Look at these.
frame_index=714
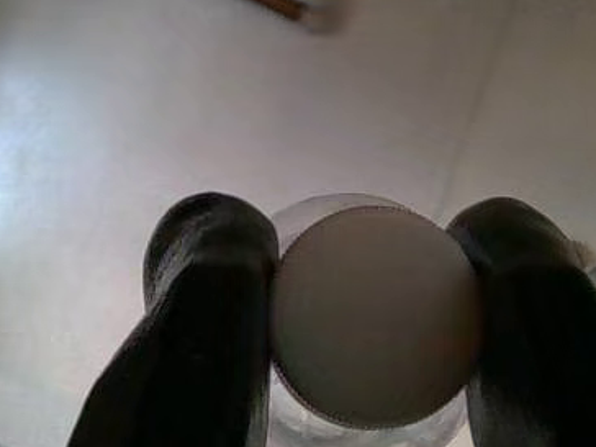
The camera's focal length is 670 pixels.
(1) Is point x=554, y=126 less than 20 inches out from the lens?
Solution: No.
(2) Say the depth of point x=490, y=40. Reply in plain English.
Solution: I'd estimate 24 inches.
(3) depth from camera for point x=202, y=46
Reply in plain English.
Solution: Close to 27 inches.
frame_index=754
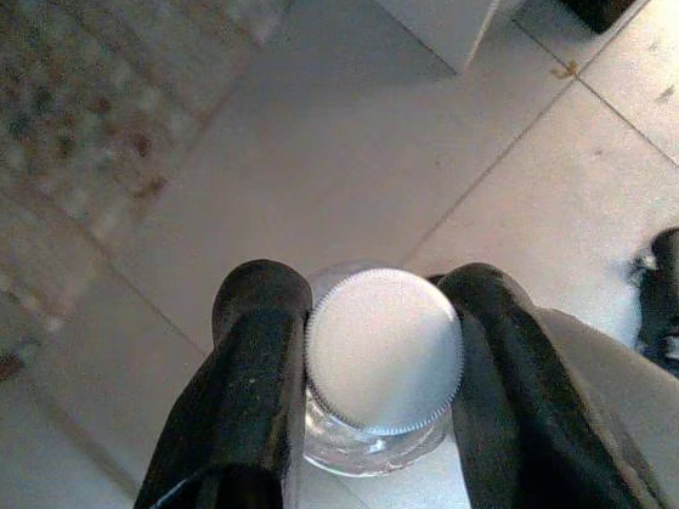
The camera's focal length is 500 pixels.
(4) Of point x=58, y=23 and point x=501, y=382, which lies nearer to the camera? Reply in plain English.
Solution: Point x=501, y=382 is closer to the camera.
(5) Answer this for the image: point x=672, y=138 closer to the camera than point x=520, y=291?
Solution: No.
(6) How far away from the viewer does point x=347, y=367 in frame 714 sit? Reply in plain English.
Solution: It's 3 inches away.
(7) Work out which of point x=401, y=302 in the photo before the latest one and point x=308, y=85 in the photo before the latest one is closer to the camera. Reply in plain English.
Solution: Closer: point x=401, y=302 in the photo before the latest one
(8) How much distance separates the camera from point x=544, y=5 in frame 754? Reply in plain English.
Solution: Estimated at 23 inches.
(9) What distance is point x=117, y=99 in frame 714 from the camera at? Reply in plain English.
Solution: The depth is 29 inches.
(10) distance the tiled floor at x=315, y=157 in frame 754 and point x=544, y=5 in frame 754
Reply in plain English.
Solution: Roughly 13 inches.
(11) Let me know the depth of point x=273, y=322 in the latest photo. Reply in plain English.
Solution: Estimated at 3 inches.
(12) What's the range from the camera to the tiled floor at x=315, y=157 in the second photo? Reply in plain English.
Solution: I'd say 25 inches.
